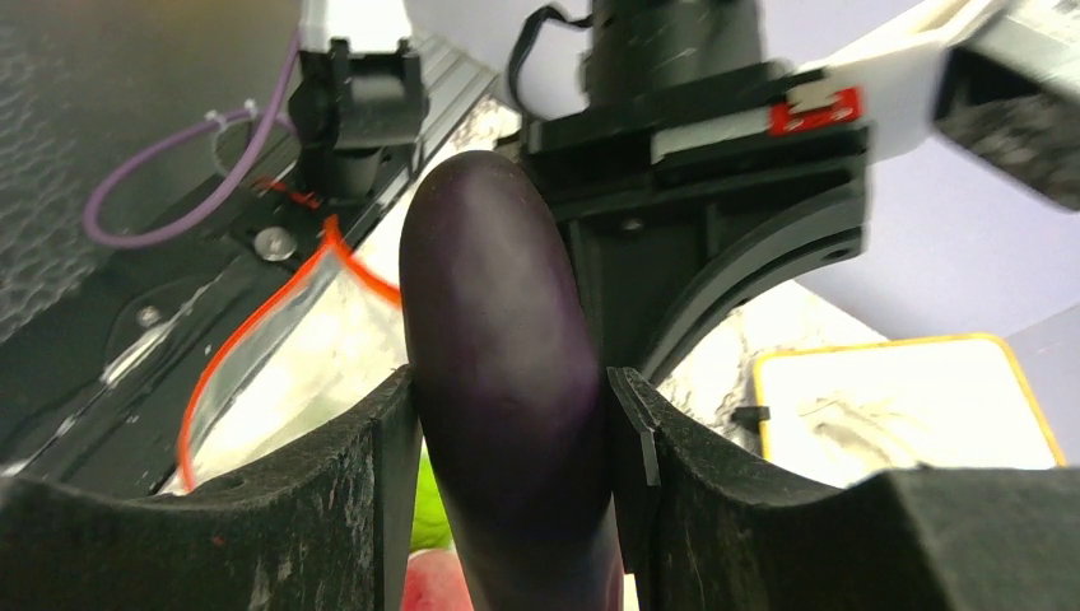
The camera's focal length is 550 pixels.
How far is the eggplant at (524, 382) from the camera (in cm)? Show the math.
Physical span ~ 4.3 cm
Opposite edges: (412, 396), (602, 374)
Apparent span = sqrt((602 - 412)**2 + (396 - 374)**2) = 191 px
Depth = focal length * physical span / apparent span = 550 * 4.3 / 191 = 12.4 cm
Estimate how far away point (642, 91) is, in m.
0.15
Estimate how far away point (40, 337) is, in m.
0.34
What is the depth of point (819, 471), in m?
0.47
